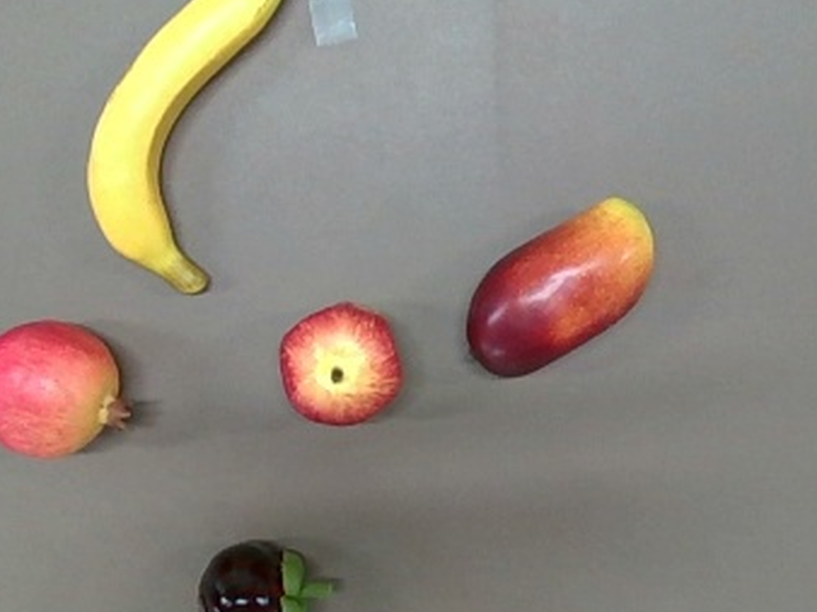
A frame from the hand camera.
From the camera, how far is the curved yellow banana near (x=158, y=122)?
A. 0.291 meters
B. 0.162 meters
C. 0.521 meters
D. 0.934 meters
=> C.
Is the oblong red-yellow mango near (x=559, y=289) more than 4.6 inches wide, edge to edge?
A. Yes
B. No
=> B.
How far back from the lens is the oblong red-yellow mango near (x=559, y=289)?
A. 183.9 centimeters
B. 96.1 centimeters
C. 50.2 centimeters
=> C.
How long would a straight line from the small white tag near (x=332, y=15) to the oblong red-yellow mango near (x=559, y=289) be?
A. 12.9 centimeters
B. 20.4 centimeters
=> B.
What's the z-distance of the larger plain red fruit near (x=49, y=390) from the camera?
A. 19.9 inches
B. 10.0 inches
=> A.
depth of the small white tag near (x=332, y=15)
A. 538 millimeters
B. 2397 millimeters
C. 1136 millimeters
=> A.
